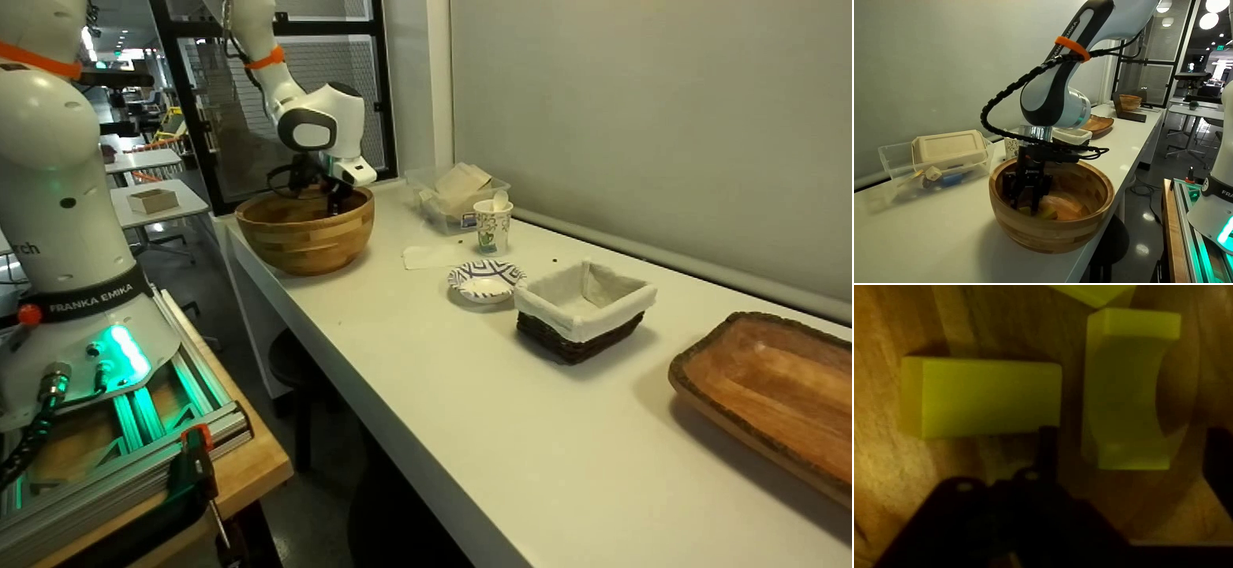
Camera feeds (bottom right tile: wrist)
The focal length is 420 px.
| the rectangular block located at column 989, row 398 breadth (metres) | 0.029 |
| the rectangular block located at column 989, row 398 long side (metres) | 0.063 |
| depth at the rectangular block located at column 989, row 398 (metres) | 0.158 |
